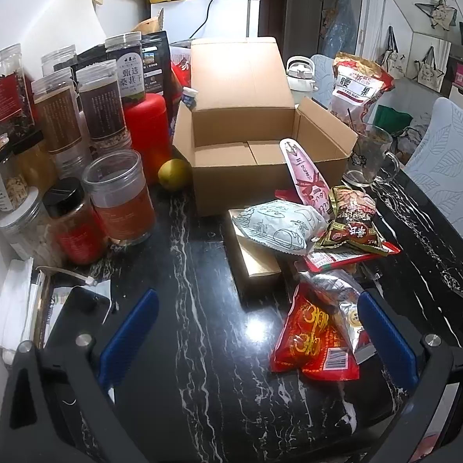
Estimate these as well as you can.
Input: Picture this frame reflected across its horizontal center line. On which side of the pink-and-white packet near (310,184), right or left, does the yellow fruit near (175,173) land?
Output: Left.
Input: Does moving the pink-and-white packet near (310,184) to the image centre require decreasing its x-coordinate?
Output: Yes.
